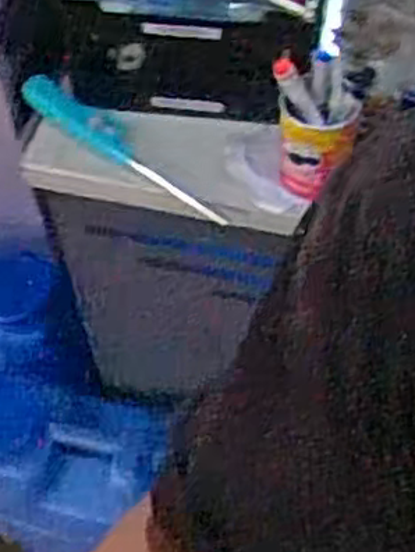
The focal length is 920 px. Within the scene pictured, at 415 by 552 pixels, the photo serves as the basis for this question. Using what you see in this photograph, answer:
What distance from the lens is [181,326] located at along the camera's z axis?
114.4 cm

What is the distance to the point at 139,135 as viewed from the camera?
0.943 m

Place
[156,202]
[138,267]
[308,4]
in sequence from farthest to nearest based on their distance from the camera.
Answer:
[138,267], [156,202], [308,4]

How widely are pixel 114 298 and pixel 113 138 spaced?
0.955 ft

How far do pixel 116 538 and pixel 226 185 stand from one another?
490 millimetres

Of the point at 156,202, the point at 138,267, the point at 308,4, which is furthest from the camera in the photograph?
the point at 138,267

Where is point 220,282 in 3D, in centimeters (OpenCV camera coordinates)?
(1.5, 0.7, 104.4)

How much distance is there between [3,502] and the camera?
4.504 feet

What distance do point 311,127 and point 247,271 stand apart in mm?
249

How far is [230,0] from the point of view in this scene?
31.48 inches

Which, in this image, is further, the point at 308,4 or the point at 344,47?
the point at 344,47

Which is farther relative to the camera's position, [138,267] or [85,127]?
[138,267]

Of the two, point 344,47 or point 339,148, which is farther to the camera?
point 344,47

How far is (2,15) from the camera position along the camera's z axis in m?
1.073

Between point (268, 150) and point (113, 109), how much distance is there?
6.74 inches

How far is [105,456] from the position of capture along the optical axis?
1.287 m

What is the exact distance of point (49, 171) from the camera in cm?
92.9

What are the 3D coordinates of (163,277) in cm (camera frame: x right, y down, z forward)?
(-5.1, 0.1, 108.2)

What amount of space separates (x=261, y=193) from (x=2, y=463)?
618 mm

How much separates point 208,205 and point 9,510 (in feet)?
2.264

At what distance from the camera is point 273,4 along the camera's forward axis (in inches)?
31.28

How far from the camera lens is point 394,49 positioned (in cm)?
94.1

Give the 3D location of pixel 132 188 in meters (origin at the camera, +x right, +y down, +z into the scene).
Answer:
(-0.074, -0.087, 0.908)
